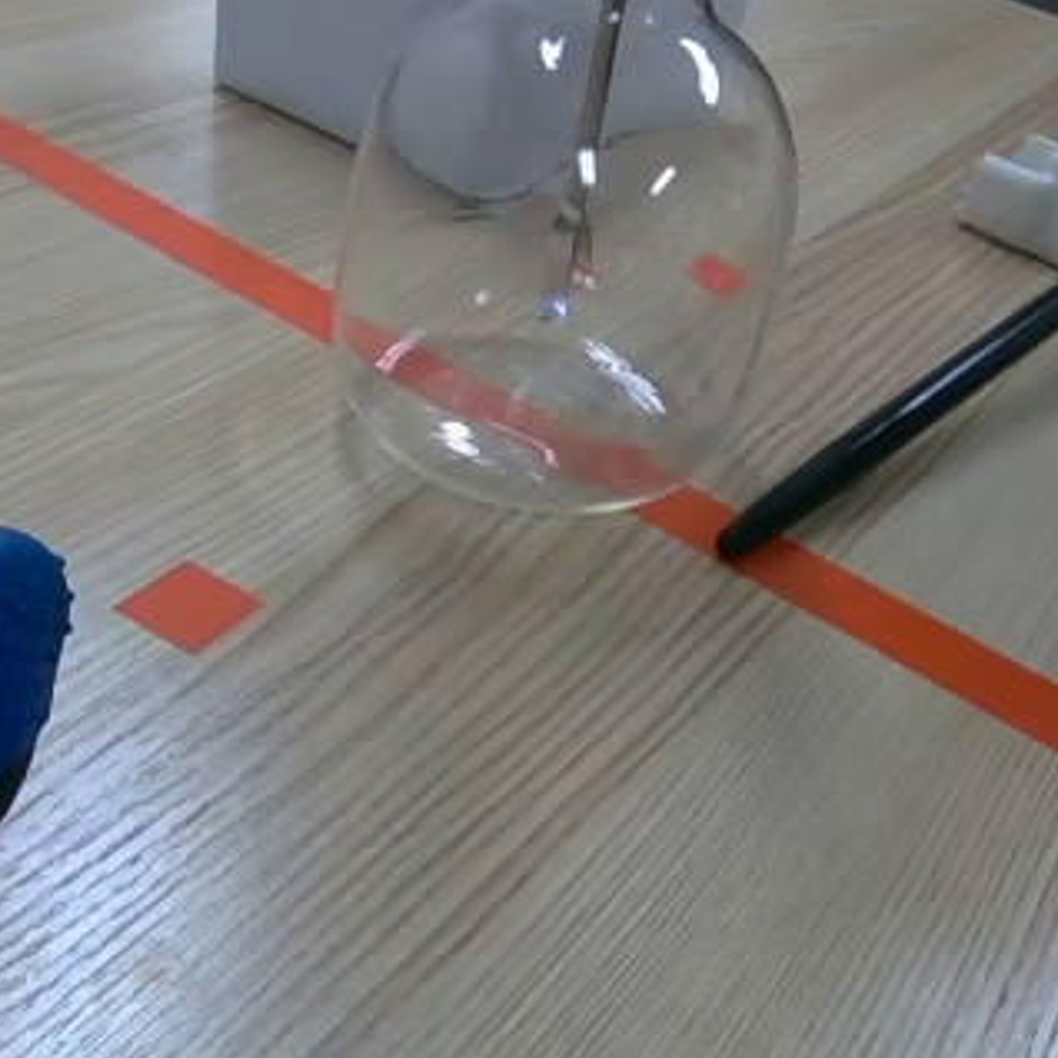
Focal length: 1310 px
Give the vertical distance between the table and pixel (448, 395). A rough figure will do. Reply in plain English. Pixel (448, 395) is 0.03 metres above the table.
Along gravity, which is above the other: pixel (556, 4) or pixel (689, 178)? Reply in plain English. Of pixel (556, 4) and pixel (689, 178), pixel (556, 4) is higher.
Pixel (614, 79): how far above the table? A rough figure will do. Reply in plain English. Relative to the table, the height of pixel (614, 79) is 0.09 metres.
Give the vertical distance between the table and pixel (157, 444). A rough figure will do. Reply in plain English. Relative to the table, the height of pixel (157, 444) is 0.00 metres.
